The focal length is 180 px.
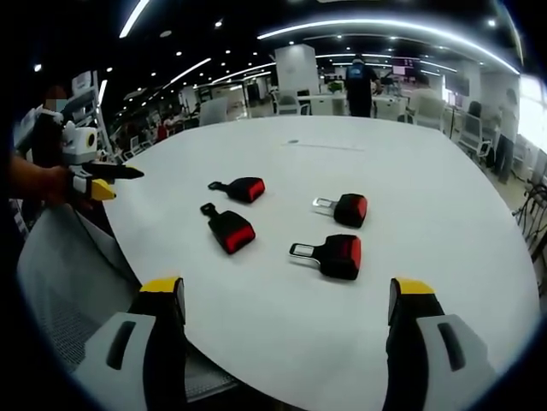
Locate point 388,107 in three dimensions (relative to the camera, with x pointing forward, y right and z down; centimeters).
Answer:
(246.0, 193.1, -167.1)

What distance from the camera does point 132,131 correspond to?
397.9 cm

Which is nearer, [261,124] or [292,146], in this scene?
[292,146]

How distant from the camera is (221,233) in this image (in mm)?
246

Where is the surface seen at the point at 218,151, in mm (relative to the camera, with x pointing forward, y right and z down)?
(698, -252, -209)

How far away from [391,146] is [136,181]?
1051 millimetres

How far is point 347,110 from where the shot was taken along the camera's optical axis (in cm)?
247.5

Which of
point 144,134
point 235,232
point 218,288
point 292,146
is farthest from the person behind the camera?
point 144,134

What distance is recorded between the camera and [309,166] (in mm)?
454

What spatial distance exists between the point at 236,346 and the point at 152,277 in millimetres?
176

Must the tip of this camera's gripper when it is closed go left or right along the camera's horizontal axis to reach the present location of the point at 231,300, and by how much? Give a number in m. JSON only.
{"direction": "left", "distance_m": 0.060}

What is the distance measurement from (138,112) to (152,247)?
6.56m

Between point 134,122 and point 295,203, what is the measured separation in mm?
6497

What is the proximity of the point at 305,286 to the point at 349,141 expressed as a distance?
0.56 m

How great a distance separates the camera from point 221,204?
36.2 centimetres

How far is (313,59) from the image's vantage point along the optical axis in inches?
153.81

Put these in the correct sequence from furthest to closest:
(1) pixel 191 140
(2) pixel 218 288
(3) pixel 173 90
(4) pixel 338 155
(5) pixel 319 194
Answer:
1. (3) pixel 173 90
2. (1) pixel 191 140
3. (4) pixel 338 155
4. (5) pixel 319 194
5. (2) pixel 218 288

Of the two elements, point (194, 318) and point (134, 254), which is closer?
point (194, 318)

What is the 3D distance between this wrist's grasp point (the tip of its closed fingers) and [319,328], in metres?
0.08

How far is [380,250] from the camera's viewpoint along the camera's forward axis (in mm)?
210

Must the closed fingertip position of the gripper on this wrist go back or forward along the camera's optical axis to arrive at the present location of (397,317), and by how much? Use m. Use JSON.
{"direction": "back", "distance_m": 0.063}

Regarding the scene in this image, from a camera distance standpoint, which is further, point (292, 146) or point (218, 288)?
point (292, 146)

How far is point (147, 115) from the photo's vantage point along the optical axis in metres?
4.33

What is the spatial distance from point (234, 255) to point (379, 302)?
0.651ft

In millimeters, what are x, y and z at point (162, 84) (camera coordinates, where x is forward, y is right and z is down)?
(4276, -4034, -4057)

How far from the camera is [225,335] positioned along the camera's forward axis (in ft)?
0.48

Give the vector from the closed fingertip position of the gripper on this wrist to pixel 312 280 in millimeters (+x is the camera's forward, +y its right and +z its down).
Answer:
(70, 34, 30)
